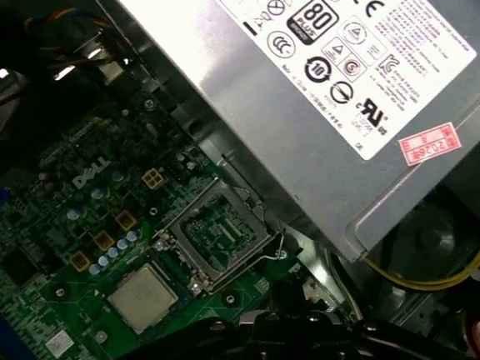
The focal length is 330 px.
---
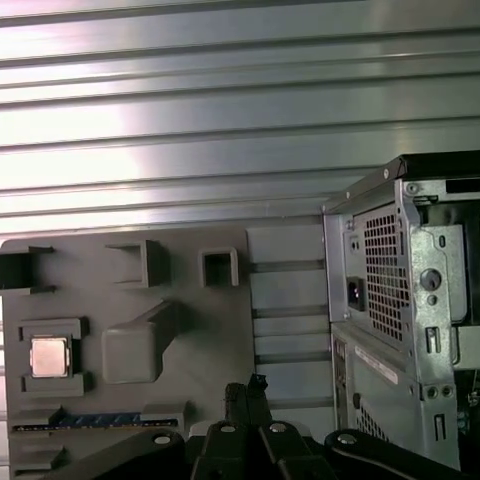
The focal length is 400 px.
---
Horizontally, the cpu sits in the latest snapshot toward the left.
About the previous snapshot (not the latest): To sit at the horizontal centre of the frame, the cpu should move right.
